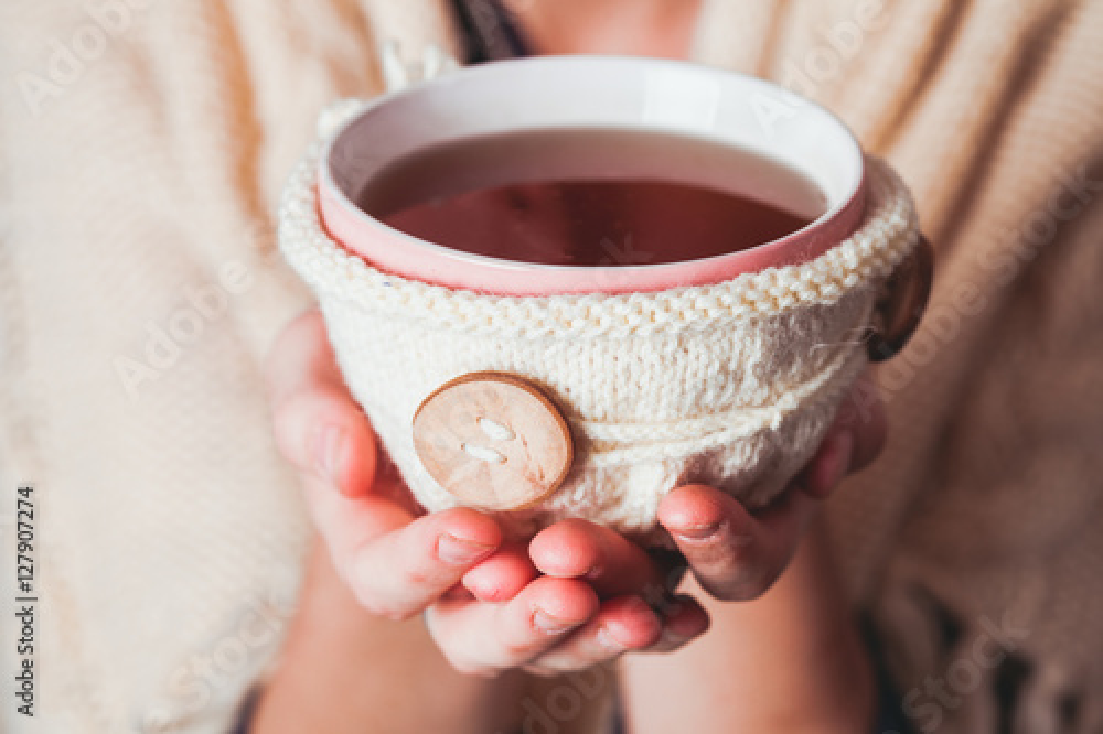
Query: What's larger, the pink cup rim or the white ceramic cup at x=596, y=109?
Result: the white ceramic cup
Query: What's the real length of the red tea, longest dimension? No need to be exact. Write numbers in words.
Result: four inches
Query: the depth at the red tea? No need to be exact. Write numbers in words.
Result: thirteen inches
